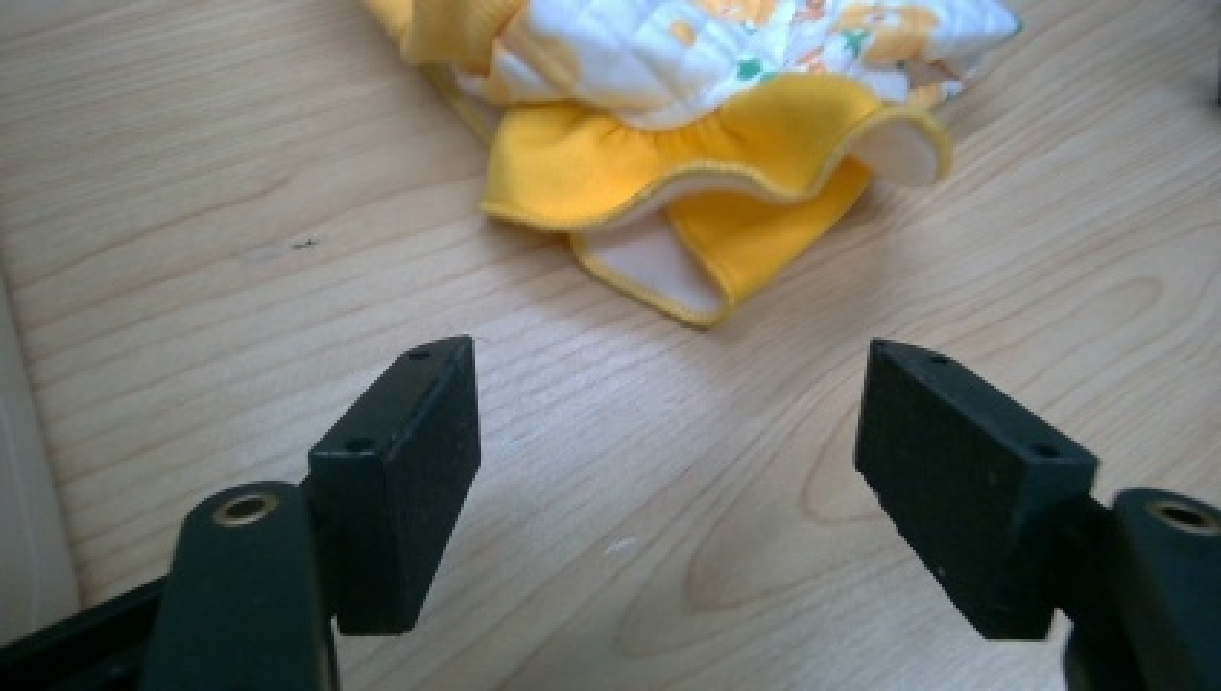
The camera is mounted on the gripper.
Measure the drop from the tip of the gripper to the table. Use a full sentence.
The tool tip's height over the table is 1.8 centimetres.
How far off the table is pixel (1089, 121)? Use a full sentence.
Relative to the table, the height of pixel (1089, 121) is 0.0 centimetres.
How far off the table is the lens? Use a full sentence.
The camera is 11.8 centimetres above the table.
